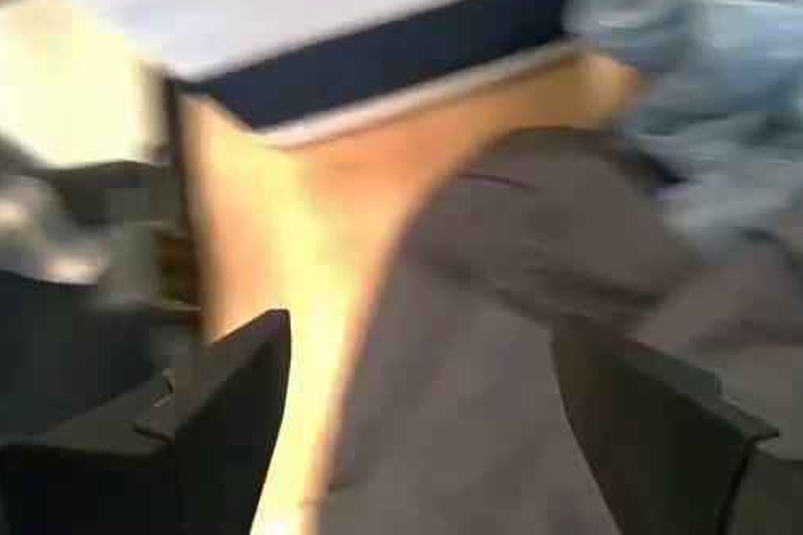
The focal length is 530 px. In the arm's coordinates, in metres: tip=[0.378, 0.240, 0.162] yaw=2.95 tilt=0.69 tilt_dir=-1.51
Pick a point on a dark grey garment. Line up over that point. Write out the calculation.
Dark grey garment: at (538, 240)
Where the gripper would land: (466, 375)
Error right in the image ≈ 0.036 m
Error up in the image ≈ 0.059 m
Image right, in the arm's axes = (cos(yaw), sin(yaw)) = (cos(2.95), sin(2.95)) = (-0.982, 0.190)
Image up, in the arm's axes = (-sin(yaw), cos(yaw)) = (-0.190, -0.982)
Move = error right × image right + error up × image up = 0.036 × (-0.982, 0.190) + 0.059 × (-0.190, -0.982) = (-0.047, -0.051) m
Goal = tip + move = (0.378, 0.240) + (-0.047, -0.051) = (0.331, 0.189) m
Distance to move = √((-0.047)² + (-0.051)²) = 0.069 m
Lined up to begin with (within 0.02 m)? 0.069 ≥ 0.02, so no
